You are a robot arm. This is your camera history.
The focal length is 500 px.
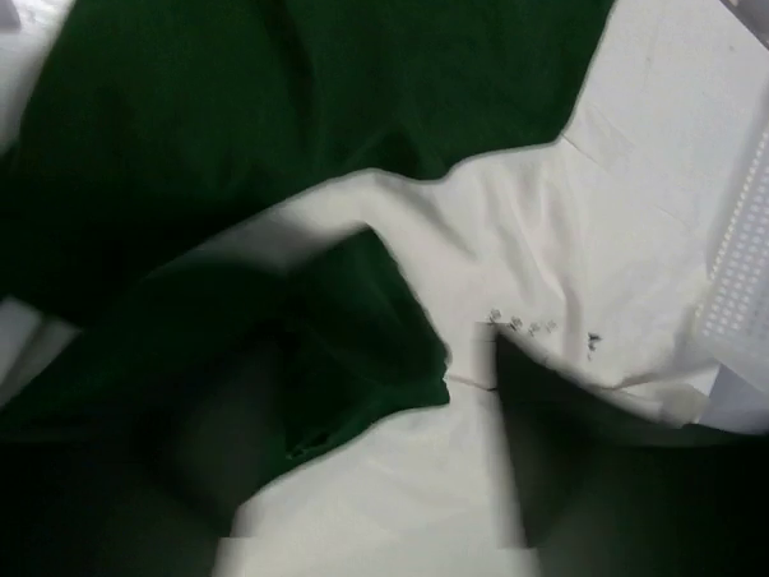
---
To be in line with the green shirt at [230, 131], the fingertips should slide 0.061 m left.
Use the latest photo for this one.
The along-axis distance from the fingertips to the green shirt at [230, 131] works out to 0.085 m.
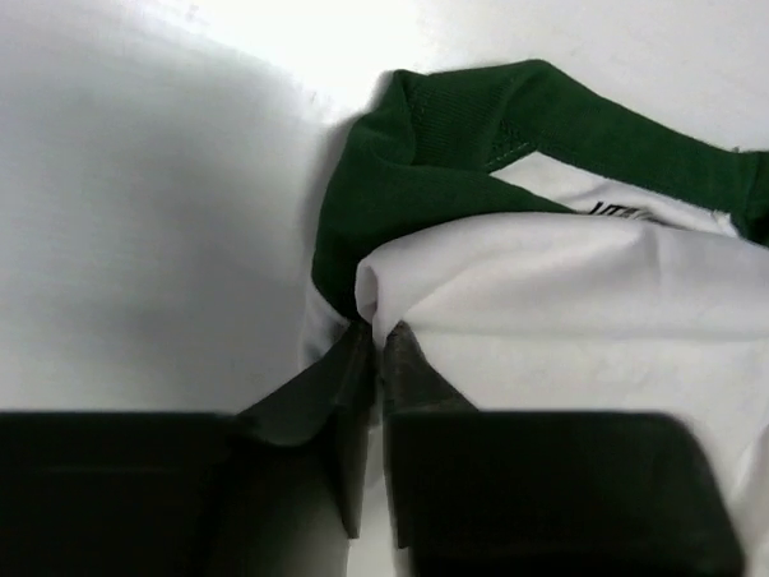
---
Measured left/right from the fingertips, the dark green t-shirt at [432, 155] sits 0.015 m right.
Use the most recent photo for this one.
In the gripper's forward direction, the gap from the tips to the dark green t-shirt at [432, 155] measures 0.039 m.
